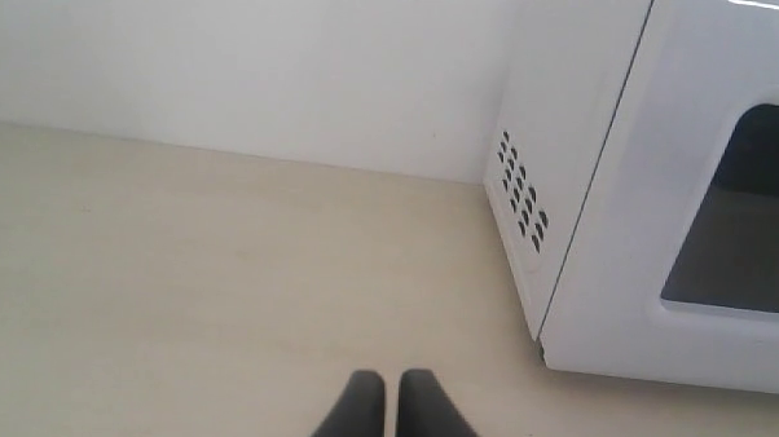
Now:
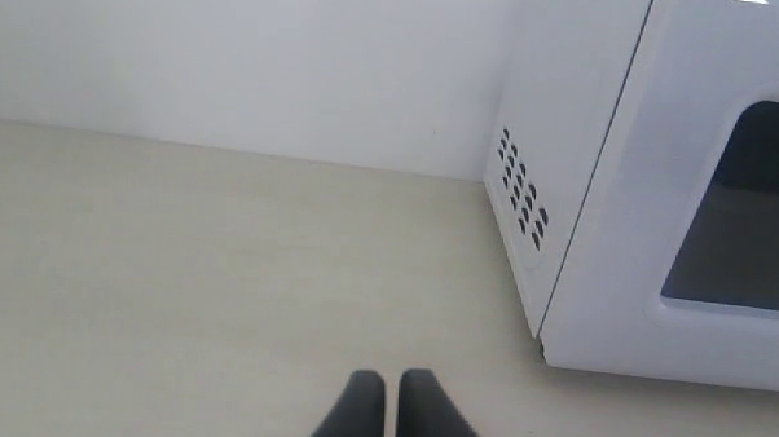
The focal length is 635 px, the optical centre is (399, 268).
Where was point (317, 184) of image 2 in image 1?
[317, 186]
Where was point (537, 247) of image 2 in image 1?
[537, 250]
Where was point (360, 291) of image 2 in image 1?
[360, 293]
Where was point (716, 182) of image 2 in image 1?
[715, 185]
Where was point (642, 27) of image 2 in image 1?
[642, 30]
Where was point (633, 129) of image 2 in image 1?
[633, 132]
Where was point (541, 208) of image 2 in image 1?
[541, 211]
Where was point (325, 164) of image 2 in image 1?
[325, 167]
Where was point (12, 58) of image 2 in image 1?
[13, 61]
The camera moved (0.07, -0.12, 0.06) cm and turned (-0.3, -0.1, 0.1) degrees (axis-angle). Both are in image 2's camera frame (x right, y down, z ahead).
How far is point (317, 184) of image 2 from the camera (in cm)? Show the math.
Same point in image 1: (317, 186)
Lens distortion: small
With the camera's turn undone = (317, 186) rotated by (0.3, 0.1, -0.1) degrees = (318, 183)
Disparity in x = 318 - 317 = 1 px, too small to triangulate
Depth by eye ≈ 62.3 cm
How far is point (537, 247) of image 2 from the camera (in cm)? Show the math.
Same point in image 1: (537, 250)
Lens distortion: small
With the camera's turn undone = (537, 250) rotated by (0.3, 0.1, -0.1) degrees = (538, 246)
Disparity in x = 538 - 537 = 1 px, too small to triangulate
Depth by eye ≈ 42.5 cm
